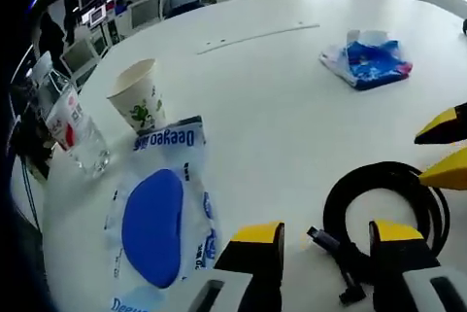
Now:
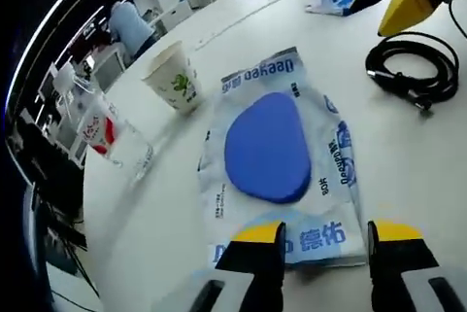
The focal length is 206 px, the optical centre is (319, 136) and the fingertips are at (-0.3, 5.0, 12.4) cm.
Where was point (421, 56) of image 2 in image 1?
[406, 200]
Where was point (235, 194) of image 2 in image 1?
[127, 262]
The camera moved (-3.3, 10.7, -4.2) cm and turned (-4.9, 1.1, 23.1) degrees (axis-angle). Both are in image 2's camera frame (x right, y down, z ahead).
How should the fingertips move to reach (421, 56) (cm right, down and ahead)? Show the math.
Match in image 1: (406, 200)
Lens distortion: too large to triangulate
Depth by eye ≈ 21.7 cm
Right of the camera ≈ 12.6 cm
Down from the camera ≈ -9.8 cm
From the fingertips = (right, down, depth) - fingertips = (12.6, -9.8, 21.7) - (-0.3, 5.0, 12.4) = (12.9, -14.8, 9.3) cm
Would closing now pinch that exact spot? no
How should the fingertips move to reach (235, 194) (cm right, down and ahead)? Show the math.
Match in image 1: (127, 262)
Lens distortion: too large to triangulate
Depth by eye ≈ 15.5 cm
Right of the camera ≈ -6.9 cm
Down from the camera ≈ 4.8 cm
From the fingertips = (right, down, depth) - fingertips = (-6.9, 4.8, 15.5) - (-0.3, 5.0, 12.4) = (-6.6, -0.2, 3.1) cm
Would closing now pinch that exact spot? no
